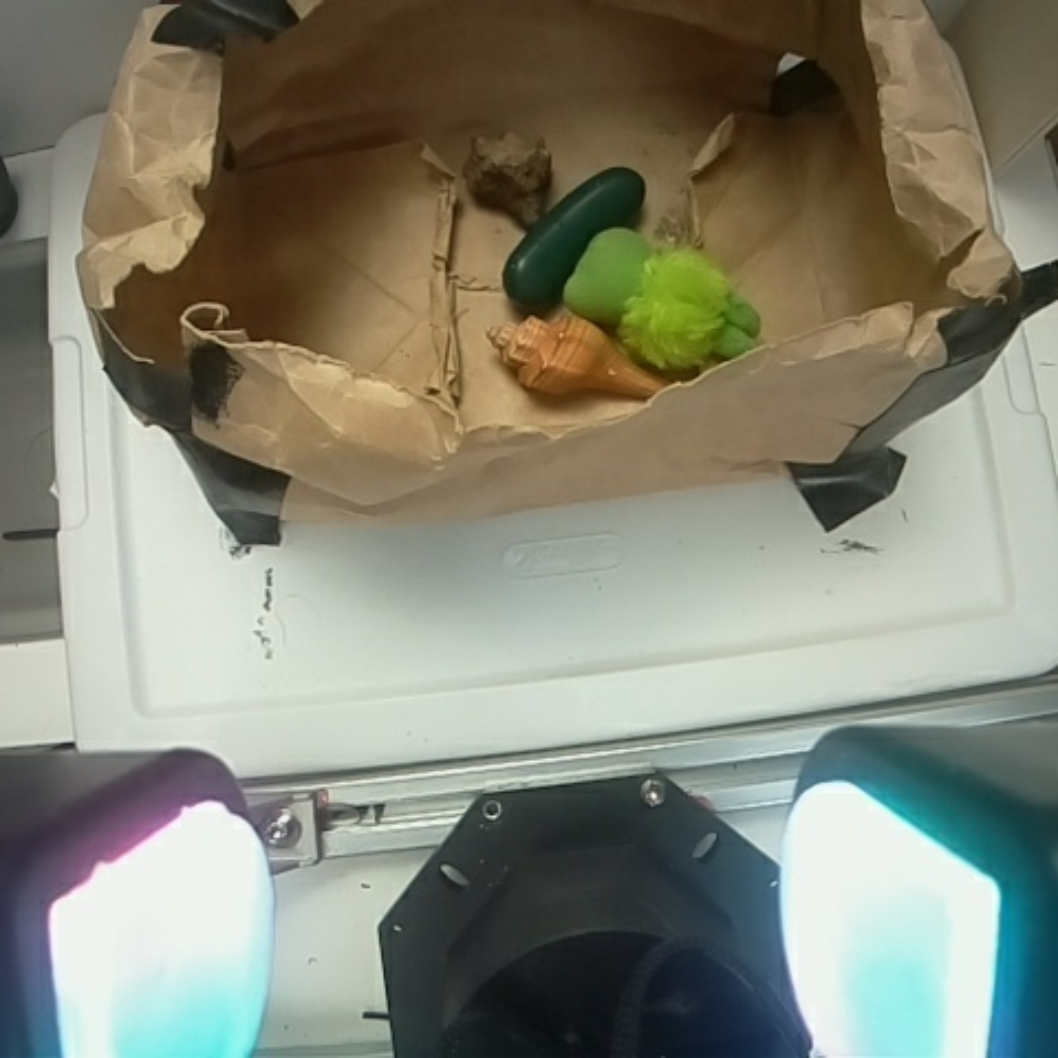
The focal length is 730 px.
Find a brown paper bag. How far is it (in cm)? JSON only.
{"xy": [292, 263], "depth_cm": 30.3}
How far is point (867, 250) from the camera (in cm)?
27.2
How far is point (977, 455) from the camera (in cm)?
29.3
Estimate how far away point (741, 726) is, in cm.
28.5
